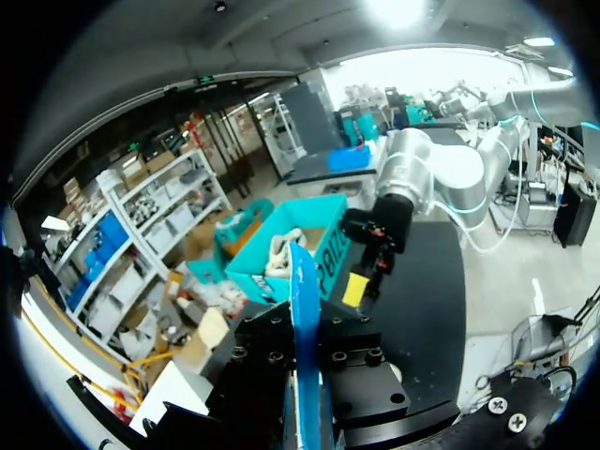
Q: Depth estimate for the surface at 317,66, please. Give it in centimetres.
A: Looking through the camera, the surface at 317,66 is about 408.1 centimetres away.
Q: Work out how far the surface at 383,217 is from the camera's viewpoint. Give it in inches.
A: The depth of the surface at 383,217 is 10.7 inches.
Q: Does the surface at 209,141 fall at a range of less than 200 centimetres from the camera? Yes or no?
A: No.
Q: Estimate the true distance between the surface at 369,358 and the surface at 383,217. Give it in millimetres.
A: The surface at 383,217 lies at a distance from the surface at 369,358 of about 237 millimetres.
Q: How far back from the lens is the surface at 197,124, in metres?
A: The depth of the surface at 197,124 is 2.145 metres.
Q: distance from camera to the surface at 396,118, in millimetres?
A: The depth of the surface at 396,118 is 4239 millimetres.
